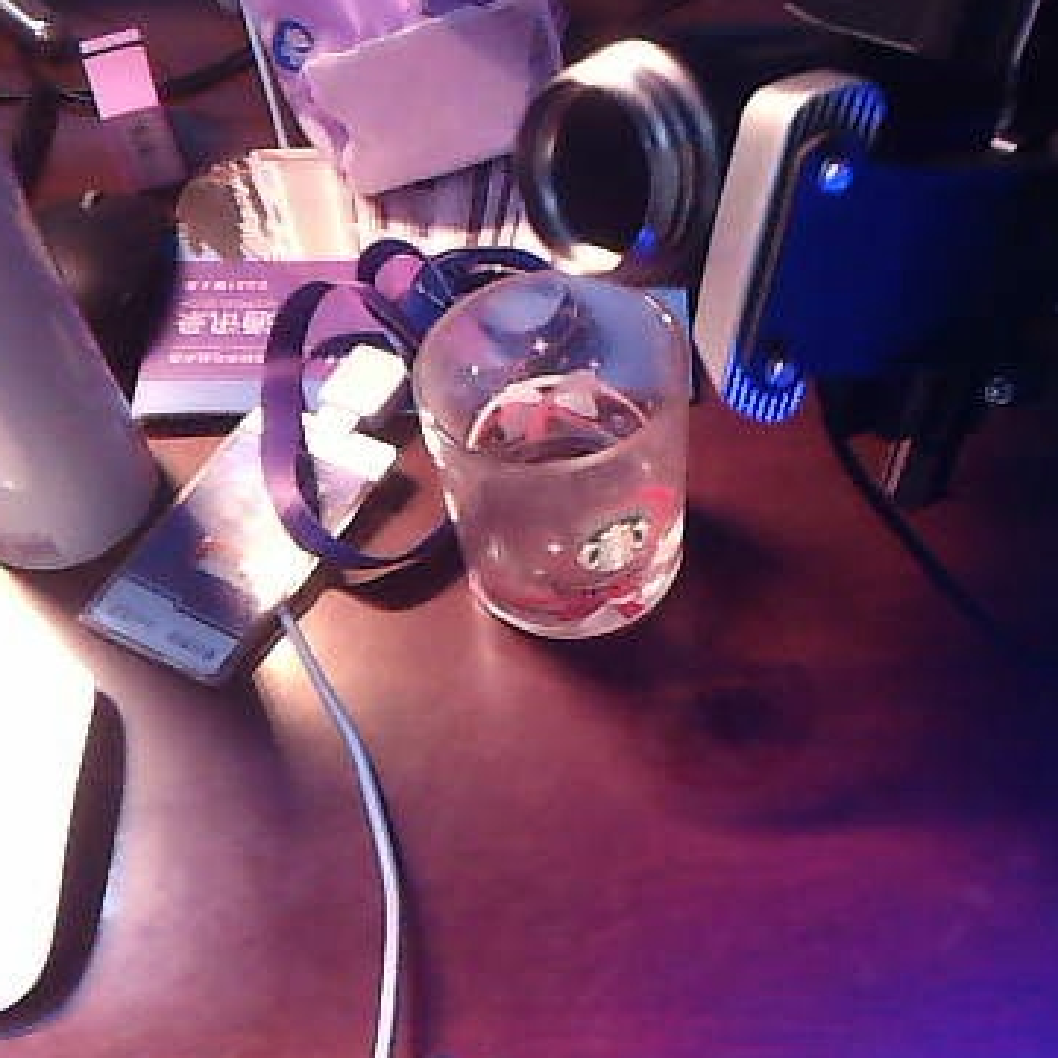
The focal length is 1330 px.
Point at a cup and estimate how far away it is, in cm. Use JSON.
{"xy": [549, 373], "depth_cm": 38.5}
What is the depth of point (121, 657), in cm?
43.3
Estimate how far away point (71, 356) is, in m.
0.401
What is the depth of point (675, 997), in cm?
36.0
